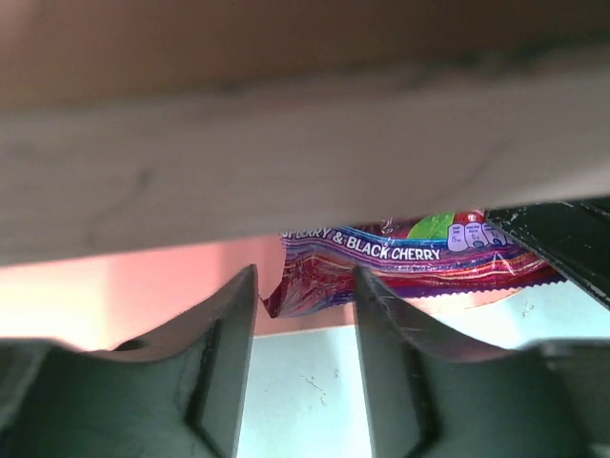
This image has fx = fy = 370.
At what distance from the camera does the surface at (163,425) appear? 6.6 cm
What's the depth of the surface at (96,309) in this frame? 17.6 cm
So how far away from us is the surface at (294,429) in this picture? 18.1 cm
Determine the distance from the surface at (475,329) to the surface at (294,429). 10.4 cm
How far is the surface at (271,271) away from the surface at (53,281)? 10.8 cm
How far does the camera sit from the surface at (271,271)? 17.5 cm
